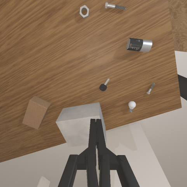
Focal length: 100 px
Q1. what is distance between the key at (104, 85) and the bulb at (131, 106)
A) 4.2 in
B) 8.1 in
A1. A

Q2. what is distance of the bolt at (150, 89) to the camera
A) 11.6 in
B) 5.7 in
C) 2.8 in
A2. A

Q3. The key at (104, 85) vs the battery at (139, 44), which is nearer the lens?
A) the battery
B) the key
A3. A

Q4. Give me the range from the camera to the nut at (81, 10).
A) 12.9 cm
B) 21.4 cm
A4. B

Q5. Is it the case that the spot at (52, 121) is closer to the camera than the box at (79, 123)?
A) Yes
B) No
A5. B

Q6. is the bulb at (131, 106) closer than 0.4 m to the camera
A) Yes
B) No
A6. A

